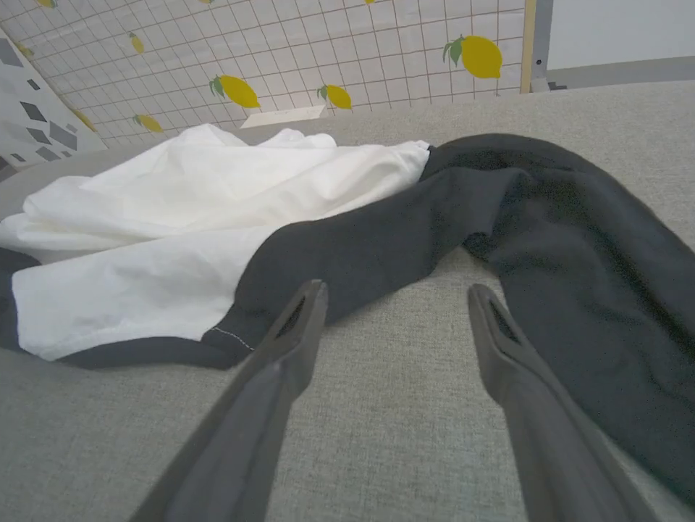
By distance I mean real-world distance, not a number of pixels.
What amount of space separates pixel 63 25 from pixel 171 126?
12.77 inches

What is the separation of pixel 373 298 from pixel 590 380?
0.11m

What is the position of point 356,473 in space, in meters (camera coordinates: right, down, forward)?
(0.004, 0.083, 0.139)

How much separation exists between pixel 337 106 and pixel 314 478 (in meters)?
0.88

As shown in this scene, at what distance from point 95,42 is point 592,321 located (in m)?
1.22

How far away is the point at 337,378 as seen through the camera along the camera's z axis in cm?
16.8

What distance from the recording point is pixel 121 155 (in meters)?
0.45

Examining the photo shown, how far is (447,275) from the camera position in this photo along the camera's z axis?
0.612ft

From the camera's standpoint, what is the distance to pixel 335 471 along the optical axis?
0.14 meters

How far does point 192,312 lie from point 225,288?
26 millimetres

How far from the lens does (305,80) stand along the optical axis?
865 millimetres

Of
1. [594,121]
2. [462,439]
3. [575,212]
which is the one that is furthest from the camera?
[594,121]

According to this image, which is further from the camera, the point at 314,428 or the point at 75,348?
the point at 75,348

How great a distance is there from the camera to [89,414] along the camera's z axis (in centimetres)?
20.0

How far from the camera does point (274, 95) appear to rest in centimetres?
92.0

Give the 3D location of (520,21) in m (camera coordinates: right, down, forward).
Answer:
(0.331, -0.462, 0.644)

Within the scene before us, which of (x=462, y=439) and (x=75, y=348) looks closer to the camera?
(x=462, y=439)

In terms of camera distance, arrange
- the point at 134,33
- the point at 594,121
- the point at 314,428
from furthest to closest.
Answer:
the point at 134,33 > the point at 594,121 > the point at 314,428

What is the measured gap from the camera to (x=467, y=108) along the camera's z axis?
0.31 meters

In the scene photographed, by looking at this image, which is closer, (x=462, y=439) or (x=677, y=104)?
(x=462, y=439)

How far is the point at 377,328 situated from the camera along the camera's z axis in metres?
0.18

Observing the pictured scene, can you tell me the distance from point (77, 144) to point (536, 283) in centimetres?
151.1

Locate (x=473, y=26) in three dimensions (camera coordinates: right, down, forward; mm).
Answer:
(250, -465, 675)
